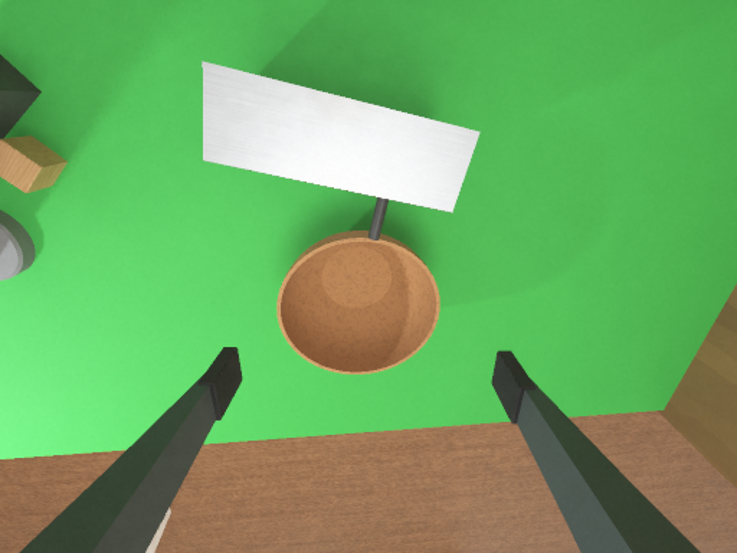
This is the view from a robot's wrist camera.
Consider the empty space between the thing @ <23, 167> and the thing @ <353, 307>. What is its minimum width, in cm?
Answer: 25.2
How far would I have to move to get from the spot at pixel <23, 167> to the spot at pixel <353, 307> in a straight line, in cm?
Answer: 37.1
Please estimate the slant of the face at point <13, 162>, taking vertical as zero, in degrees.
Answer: 90
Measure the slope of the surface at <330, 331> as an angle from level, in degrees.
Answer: 59
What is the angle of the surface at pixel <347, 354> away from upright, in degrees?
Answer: 13
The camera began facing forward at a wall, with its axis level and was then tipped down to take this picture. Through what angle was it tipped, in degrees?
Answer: 62
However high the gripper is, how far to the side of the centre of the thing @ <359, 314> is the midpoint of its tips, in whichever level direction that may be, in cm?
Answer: 11.4
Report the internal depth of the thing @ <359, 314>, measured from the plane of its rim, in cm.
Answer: 8.2
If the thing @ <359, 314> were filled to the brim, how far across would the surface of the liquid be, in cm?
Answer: 17.1
